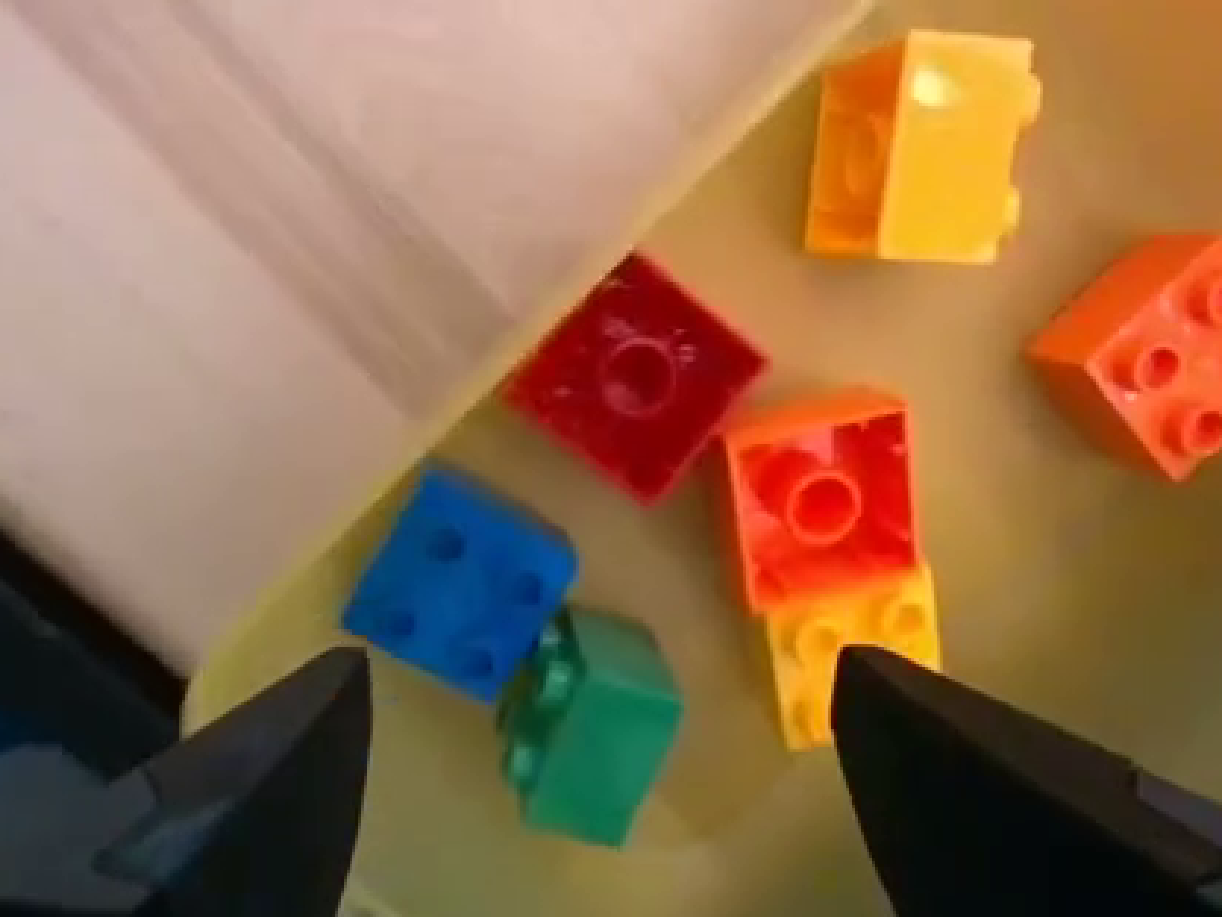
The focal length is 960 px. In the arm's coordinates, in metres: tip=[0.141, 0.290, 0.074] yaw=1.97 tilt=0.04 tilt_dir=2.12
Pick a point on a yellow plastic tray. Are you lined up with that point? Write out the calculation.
Yellow plastic tray: pixel (1061, 636)
Where the gripper would land: (568, 483)
Gap right in the image ~ 0.105 m
Gap up in the image ~ -0.034 m
Image right, in the arm's axes = (cos(yaw), sin(yaw)) = (cos(1.97), sin(1.97)) = (-0.389, 0.921)
Image up, in the arm's axes = (-sin(yaw), cos(yaw)) = (-0.921, -0.389)
Move = gap right * image right + gap up * image up = 0.105 * (-0.389, 0.921) + (-0.034) * (-0.921, -0.389) = (-0.010, 0.110) m
Target = tip + move = (0.141, 0.290) + (-0.010, 0.110) = (0.131, 0.400) m
Length of the move = sqrt((-0.010)**2 + 0.110**2) = 0.110 m
Lined up (within 0.02 m)? 0.110 >= 0.02, so no
